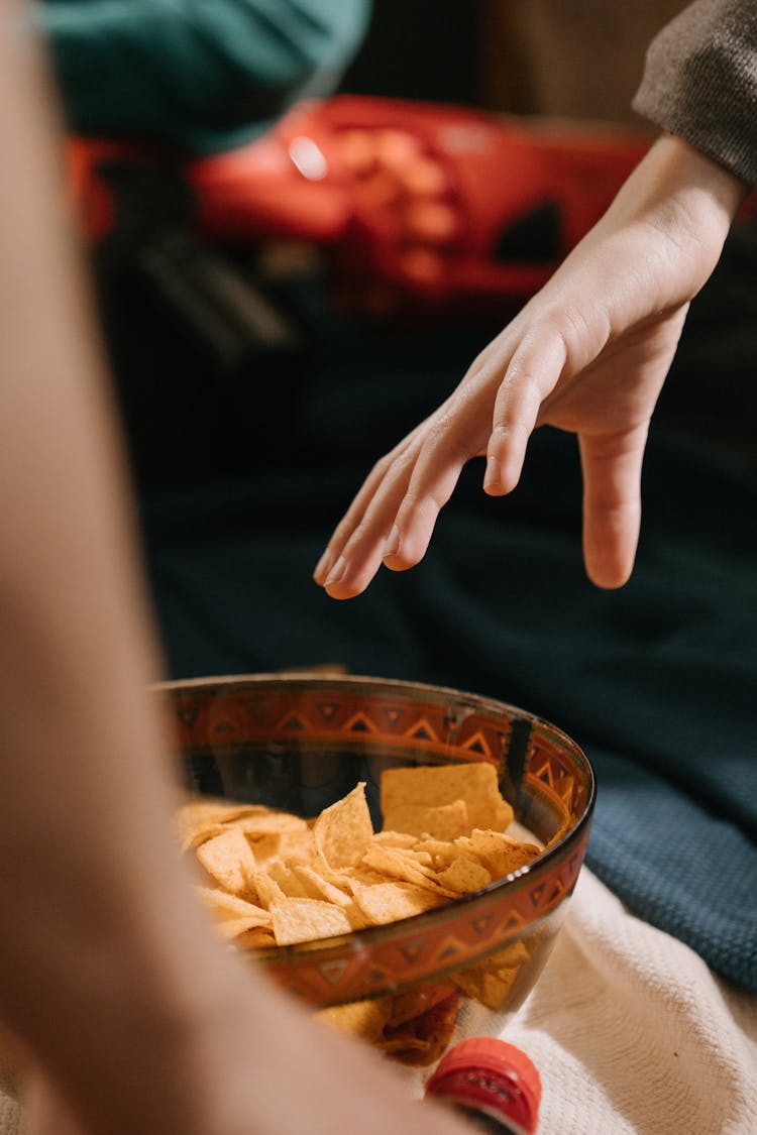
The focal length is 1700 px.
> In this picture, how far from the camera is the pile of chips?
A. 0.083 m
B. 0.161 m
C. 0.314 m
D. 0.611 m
D
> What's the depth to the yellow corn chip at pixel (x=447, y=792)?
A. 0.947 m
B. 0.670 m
B
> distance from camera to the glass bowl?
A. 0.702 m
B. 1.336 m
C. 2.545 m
A
